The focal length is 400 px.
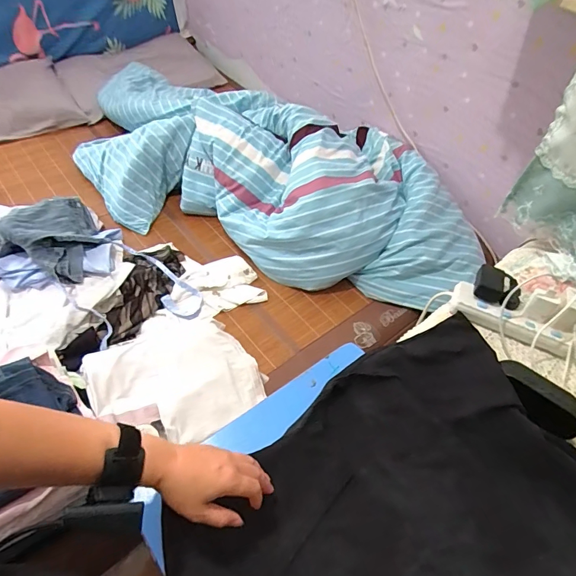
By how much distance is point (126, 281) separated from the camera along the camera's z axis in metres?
1.125

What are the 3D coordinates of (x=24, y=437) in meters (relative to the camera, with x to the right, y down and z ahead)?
(-0.223, 0.127, 0.338)

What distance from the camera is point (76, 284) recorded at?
105.2 cm

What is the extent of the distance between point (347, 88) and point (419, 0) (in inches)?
15.67

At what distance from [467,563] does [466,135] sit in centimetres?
113.6

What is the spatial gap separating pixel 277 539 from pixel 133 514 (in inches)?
7.48

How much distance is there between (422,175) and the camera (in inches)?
49.19

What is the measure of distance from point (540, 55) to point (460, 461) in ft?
3.237

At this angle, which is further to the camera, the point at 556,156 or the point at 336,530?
the point at 556,156

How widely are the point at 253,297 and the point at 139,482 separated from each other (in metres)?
0.797

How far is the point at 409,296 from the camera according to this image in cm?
115.3

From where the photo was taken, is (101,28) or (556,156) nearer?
(556,156)

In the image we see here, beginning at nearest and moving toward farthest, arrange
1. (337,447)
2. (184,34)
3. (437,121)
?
(337,447) < (437,121) < (184,34)

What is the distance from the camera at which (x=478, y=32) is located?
1.056 m

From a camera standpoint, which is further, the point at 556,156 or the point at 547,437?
the point at 556,156

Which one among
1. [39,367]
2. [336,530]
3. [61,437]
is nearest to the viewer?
[61,437]

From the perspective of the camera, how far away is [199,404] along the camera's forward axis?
2.452 feet

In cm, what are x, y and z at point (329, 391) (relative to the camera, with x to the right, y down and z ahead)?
(6.1, 15.3, 59.0)

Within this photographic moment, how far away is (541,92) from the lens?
1032mm

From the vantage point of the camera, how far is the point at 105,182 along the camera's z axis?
4.693 feet

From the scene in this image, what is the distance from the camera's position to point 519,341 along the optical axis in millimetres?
712

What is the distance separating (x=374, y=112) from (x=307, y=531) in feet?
4.559

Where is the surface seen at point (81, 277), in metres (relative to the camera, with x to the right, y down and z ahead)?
(-0.547, -0.027, 1.057)
